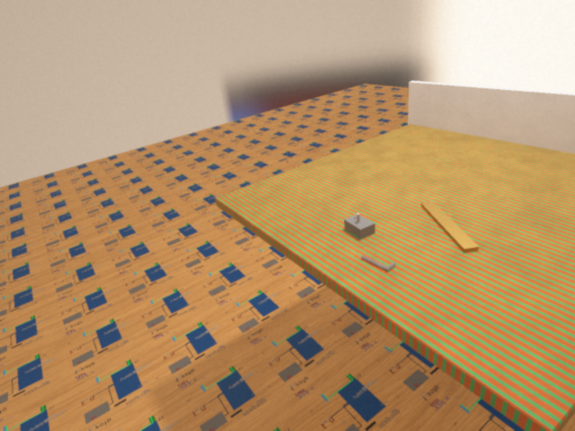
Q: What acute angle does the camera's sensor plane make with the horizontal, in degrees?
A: 62
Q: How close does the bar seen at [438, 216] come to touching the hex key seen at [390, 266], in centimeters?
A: 14.3
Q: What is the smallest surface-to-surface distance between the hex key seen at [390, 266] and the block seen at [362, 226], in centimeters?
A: 7.0
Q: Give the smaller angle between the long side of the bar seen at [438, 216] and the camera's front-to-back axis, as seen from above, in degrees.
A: 2
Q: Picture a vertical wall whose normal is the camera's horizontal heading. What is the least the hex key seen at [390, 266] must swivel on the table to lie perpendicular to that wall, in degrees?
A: 36
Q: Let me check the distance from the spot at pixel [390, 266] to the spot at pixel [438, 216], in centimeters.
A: 22.3
